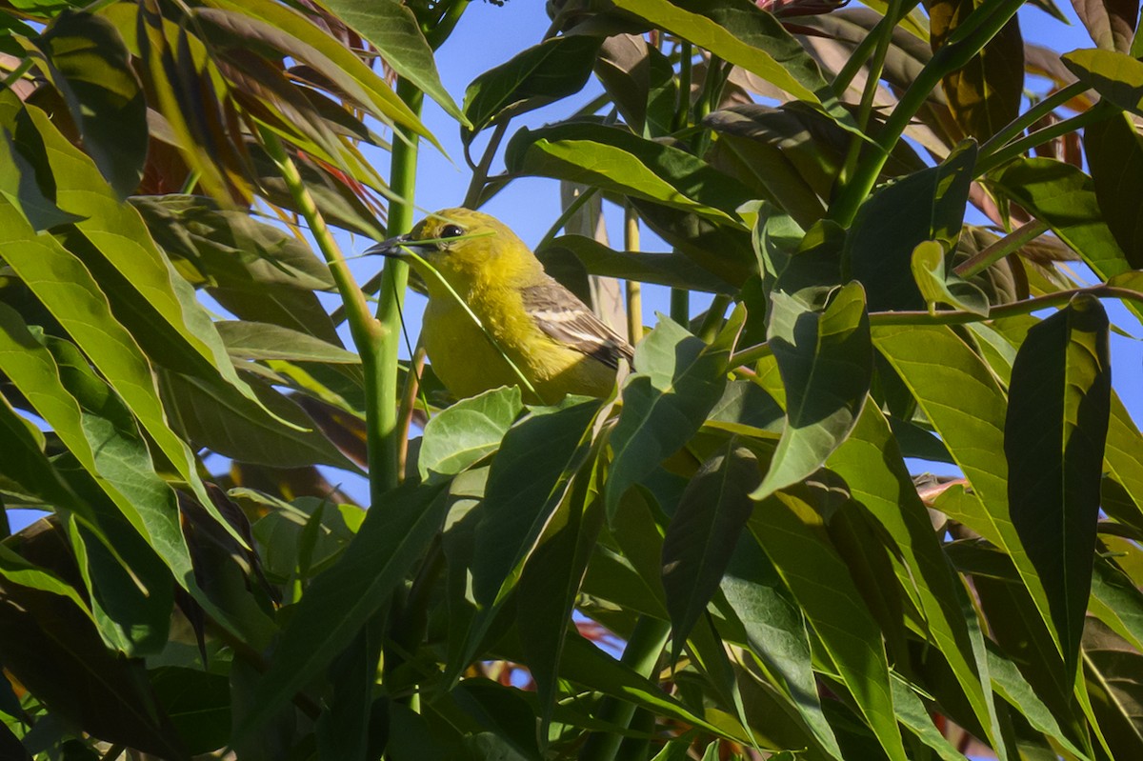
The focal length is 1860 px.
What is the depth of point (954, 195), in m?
0.44
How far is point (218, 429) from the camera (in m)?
0.53
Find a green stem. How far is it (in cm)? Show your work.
Position in the image: (390, 313)
Opposite edges: (376, 502), (407, 80)
Span in the image = sqrt((407 - 376)**2 + (502 - 80)**2) = 423 px
Real span ~ 11.5 cm
Distance = focal length * real span / span in the image = 1860 * 11.5 / 423 = 50.6 cm
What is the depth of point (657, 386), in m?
0.41
